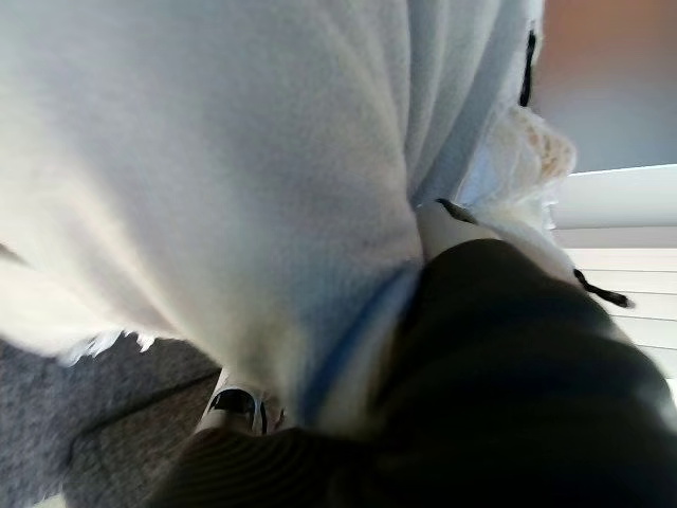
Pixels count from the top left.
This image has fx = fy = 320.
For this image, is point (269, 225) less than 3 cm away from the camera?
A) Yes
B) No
B
